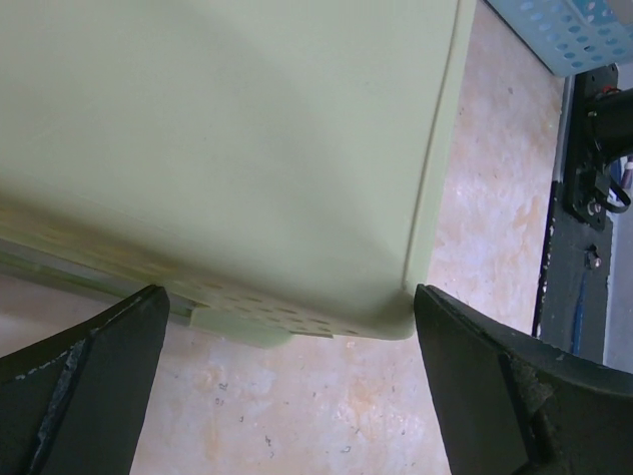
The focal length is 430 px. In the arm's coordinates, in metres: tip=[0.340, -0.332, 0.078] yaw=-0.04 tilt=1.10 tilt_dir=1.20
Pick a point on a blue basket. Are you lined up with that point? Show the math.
Blue basket: pixel (573, 32)
Going straight down, the gripper lands at: (289, 296)
Error right in the picture ≈ 0.290 m
Error up in the picture ≈ 0.215 m
Picture right, in the arm's axes = (cos(yaw), sin(yaw)) = (cos(-0.04), sin(-0.04)) = (0.999, -0.040)
Picture up, in the arm's axes = (-sin(yaw), cos(yaw)) = (0.040, 0.999)
Move = error right · picture right + error up · picture up = 0.290 · (0.999, -0.040) + 0.215 · (0.040, 0.999) = (0.298, 0.203) m
Goal = tip + move = (0.340, -0.332) + (0.298, 0.203) = (0.638, -0.129) m
Distance to move = √(0.298² + 0.203²) = 0.361 m
Lined up (within 0.02 m)? 0.361 ≥ 0.02, so no
